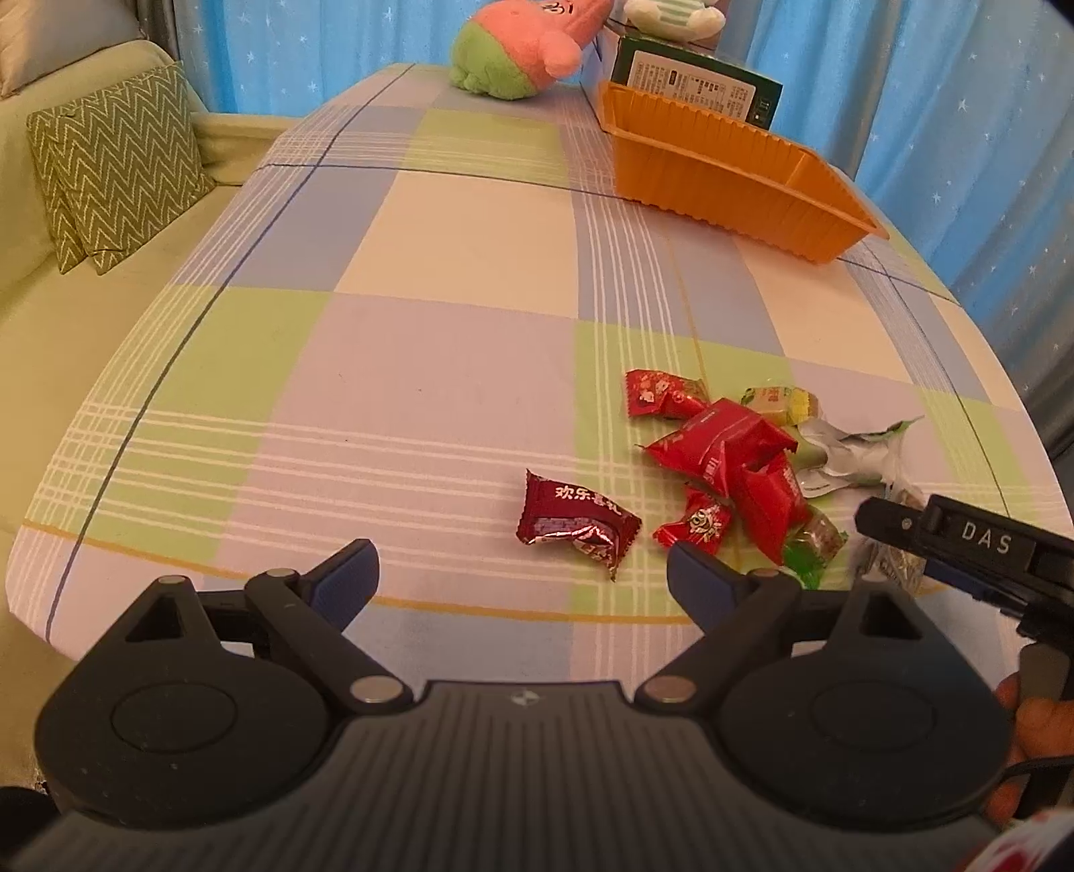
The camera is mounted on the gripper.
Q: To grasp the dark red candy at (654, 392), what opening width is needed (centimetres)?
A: 2.3
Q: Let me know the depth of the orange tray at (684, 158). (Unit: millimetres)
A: 325
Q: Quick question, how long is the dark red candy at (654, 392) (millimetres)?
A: 42
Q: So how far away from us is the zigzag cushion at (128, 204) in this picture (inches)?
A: 27.9
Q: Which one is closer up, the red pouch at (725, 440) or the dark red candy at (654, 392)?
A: red pouch
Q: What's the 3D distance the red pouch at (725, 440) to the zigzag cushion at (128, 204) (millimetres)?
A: 1124
